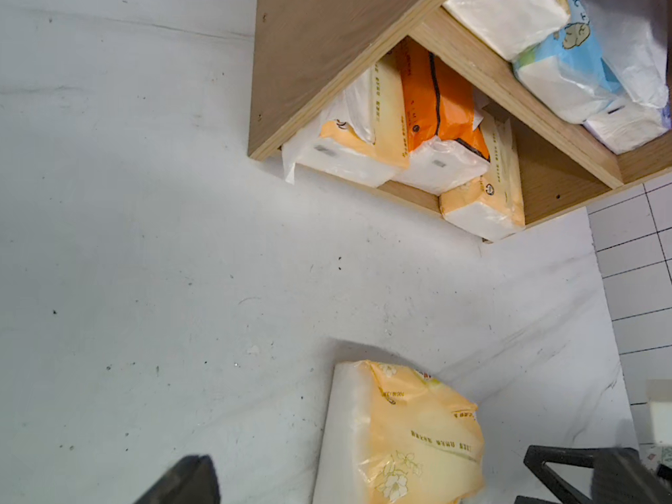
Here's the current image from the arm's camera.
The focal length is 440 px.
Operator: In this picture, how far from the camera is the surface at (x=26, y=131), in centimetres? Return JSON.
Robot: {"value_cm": 25.9}
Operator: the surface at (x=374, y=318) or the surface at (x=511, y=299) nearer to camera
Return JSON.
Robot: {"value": "surface at (x=374, y=318)"}
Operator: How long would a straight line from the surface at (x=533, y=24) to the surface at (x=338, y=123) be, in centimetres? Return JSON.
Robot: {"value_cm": 14.2}
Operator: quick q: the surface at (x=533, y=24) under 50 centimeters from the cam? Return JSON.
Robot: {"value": true}
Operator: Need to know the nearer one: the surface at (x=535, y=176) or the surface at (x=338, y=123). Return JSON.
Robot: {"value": "surface at (x=338, y=123)"}
